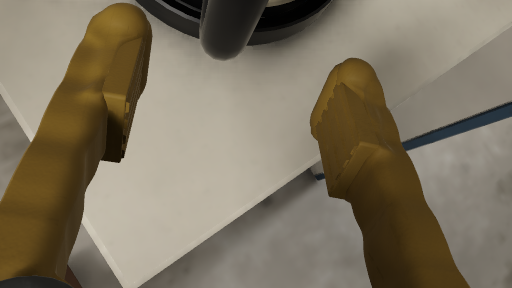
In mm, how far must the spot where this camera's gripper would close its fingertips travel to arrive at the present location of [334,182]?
46

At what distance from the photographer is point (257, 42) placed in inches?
11.30

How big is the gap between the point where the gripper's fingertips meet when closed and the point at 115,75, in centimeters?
4.5

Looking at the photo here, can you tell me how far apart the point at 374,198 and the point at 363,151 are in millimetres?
12

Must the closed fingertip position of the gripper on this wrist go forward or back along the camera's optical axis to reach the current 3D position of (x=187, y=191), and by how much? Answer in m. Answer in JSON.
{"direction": "forward", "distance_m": 0.126}

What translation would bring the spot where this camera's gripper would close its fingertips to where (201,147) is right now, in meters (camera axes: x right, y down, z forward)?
(-0.029, 0.024, 0.134)

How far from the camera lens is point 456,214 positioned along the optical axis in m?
1.347

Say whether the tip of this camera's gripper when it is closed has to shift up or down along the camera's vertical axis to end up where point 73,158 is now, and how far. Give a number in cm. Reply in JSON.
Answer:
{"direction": "down", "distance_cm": 2.5}

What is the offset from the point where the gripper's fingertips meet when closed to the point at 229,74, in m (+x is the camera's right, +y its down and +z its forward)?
(-0.012, -0.025, 0.150)

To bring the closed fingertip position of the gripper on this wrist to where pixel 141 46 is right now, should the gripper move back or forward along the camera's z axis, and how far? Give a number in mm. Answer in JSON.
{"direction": "back", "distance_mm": 20}

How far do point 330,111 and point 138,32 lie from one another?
0.060m

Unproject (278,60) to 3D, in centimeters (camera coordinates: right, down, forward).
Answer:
(1.6, -5.9, 29.5)

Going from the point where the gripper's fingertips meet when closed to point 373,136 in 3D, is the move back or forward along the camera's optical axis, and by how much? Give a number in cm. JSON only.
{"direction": "back", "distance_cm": 2.5}

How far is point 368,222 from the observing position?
10.4 cm

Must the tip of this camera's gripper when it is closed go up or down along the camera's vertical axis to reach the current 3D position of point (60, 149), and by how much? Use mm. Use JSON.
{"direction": "down", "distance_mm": 23}

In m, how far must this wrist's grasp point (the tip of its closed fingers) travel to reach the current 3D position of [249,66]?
0.158

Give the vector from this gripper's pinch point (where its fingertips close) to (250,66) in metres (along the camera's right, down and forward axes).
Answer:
(0.002, -0.032, 0.155)

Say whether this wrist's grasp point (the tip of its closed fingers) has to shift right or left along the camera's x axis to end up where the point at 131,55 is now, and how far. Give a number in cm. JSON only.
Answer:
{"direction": "left", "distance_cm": 2.6}

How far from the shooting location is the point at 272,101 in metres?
0.287

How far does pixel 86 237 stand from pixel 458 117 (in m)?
0.896
